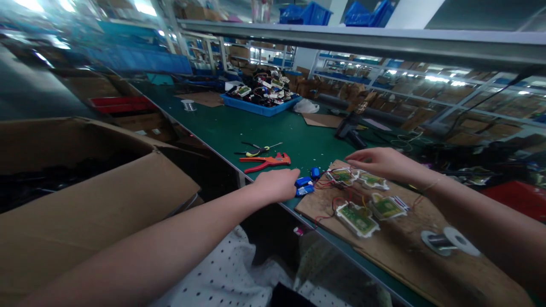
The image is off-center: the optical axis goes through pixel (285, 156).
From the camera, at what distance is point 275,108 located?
2.726ft

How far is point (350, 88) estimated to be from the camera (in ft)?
14.070

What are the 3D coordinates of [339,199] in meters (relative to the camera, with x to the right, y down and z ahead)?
(0.147, 0.154, 0.358)

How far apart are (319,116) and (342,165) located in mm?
665

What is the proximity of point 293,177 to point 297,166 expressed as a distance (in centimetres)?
19.4

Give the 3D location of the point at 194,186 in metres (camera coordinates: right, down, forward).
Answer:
(-0.329, 0.145, 0.483)

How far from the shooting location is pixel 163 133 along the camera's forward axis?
157.0 cm

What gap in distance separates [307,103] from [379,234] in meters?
1.000

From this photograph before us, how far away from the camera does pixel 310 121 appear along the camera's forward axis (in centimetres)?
85.8

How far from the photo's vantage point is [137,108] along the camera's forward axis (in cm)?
125.9

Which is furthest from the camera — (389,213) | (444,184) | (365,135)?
(365,135)

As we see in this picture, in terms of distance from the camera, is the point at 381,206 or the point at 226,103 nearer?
the point at 381,206

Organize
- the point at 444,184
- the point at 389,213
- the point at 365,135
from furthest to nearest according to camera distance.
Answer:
the point at 365,135 → the point at 389,213 → the point at 444,184

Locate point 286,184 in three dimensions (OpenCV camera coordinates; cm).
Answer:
(0.4, 7.5, 25.9)

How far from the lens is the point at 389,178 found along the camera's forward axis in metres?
0.242

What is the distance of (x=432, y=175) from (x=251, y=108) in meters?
0.862

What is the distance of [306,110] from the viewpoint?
3.196 feet

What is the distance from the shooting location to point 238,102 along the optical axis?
828 millimetres

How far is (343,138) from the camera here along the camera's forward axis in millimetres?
701

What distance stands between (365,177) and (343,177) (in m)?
0.088

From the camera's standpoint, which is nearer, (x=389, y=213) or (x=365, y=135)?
(x=389, y=213)

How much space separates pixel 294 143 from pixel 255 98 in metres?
0.476
